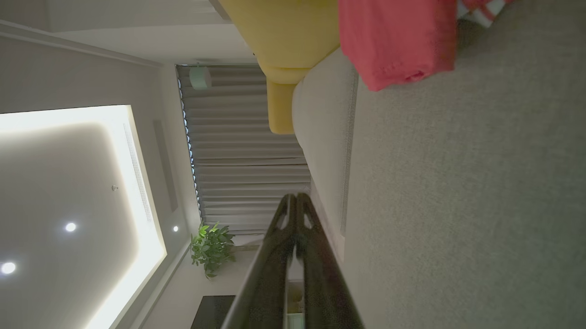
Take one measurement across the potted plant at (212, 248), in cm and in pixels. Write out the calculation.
True size ≈ 71.6 cm
Edges: (210, 228), (215, 276)
Size in the image = √((215 − 210)² + (276 − 228)²) = 48 px
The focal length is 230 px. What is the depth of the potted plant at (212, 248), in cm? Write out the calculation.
Distance from the camera = focal length × true size ÷ size in the image = 230 × 71.6 ÷ 48 = 343.1 cm
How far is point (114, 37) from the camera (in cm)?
172.7
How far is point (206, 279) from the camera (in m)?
3.27
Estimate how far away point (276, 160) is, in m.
3.84
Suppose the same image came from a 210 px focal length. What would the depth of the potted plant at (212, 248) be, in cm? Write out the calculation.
Distance from the camera = focal length × true size ÷ size in the image = 210 × 71.6 ÷ 48 = 313.2 cm
